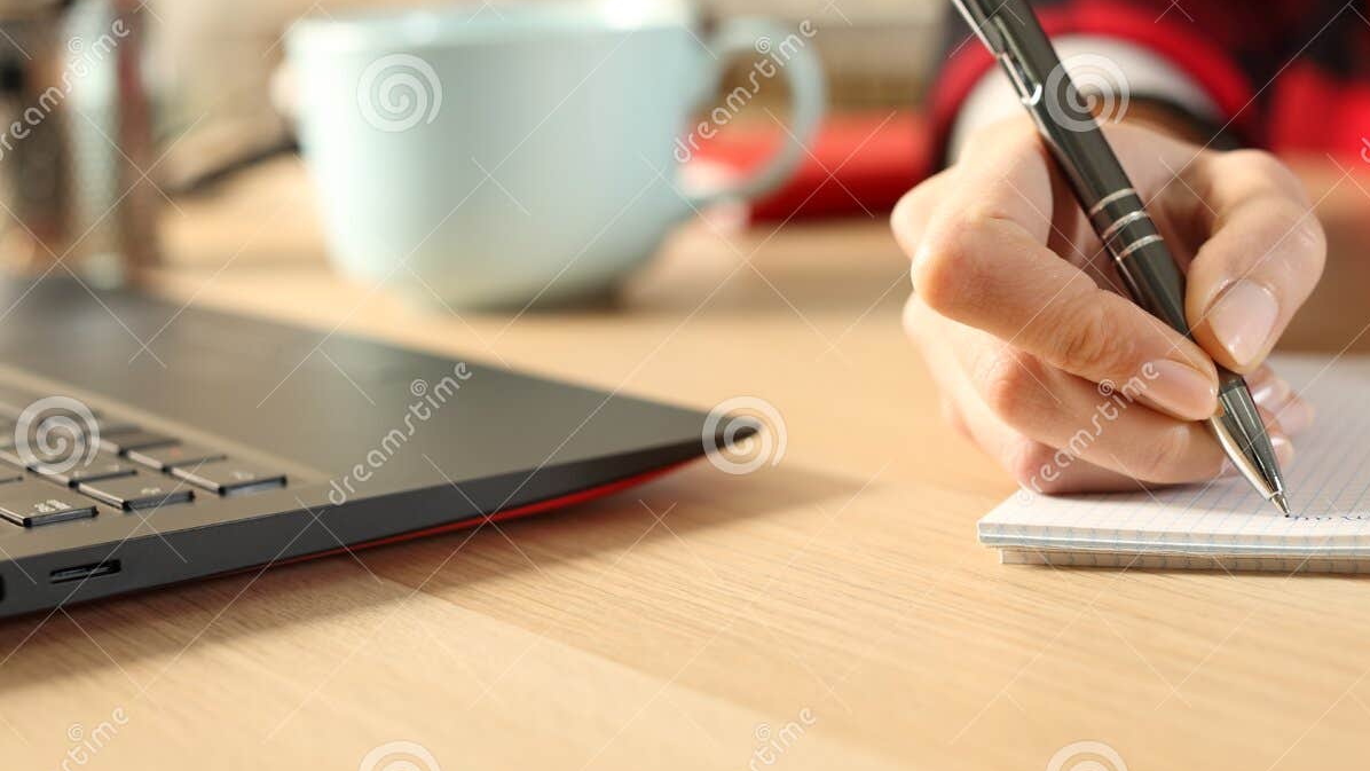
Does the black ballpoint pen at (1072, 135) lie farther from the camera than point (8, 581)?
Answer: yes
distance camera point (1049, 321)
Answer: about 480 mm
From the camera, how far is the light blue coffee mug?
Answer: about 699 mm
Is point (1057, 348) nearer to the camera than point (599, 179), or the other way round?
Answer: point (1057, 348)
